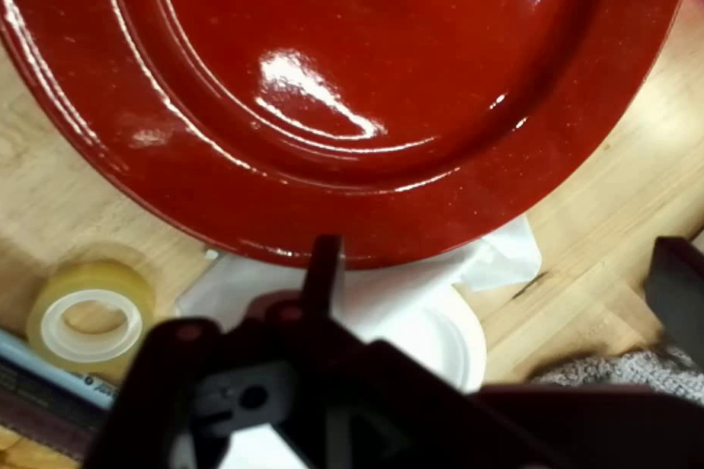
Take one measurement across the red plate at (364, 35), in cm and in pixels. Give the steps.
True span ≈ 23.2 cm
Edges: (33, 94), (635, 94)
Span in pixels = 635 − 33 = 602 px
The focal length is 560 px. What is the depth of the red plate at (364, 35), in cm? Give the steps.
Distance = focal length × true span ÷ span in pixels = 560 × 23.2 ÷ 602 = 21.6 cm
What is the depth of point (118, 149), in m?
0.188
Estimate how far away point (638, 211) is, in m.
0.330
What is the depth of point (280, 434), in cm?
11.2
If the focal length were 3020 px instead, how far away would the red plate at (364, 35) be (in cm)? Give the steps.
Distance = focal length × true span ÷ span in pixels = 3020 × 23.2 ÷ 602 = 116.4 cm
